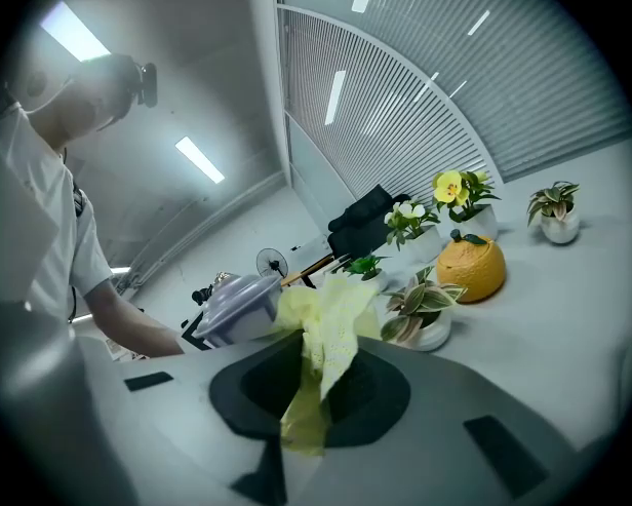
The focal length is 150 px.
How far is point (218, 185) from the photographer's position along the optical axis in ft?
8.937

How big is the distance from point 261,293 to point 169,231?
4.342 metres

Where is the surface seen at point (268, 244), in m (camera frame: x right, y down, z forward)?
(-1.128, -0.195, 3.548)

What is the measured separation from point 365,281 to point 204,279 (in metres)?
4.155

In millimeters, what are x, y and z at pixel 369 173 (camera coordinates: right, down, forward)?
(394, -575, 1023)

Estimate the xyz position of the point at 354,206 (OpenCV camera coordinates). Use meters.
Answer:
(0.279, -0.334, 1.075)

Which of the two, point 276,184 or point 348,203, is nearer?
point 348,203

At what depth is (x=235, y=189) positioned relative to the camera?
3121 millimetres

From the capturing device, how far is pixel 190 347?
0.122 metres

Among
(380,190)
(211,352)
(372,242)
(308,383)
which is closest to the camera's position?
(211,352)

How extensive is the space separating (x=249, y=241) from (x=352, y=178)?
2968mm

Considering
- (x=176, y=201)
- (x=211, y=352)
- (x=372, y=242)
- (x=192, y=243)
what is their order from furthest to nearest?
(x=192, y=243), (x=176, y=201), (x=372, y=242), (x=211, y=352)

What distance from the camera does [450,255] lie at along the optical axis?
0.557ft

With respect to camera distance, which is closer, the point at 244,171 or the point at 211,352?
the point at 211,352

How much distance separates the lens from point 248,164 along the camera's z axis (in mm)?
2754

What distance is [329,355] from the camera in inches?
3.17

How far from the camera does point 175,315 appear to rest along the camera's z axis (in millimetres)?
3041

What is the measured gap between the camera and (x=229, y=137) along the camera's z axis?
1.969m

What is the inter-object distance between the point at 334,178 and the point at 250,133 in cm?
193.8

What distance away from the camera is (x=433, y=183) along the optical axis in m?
0.239

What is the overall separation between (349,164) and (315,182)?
38.87 inches

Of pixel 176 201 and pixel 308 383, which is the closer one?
pixel 308 383

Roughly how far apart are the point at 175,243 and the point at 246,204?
2.151 m
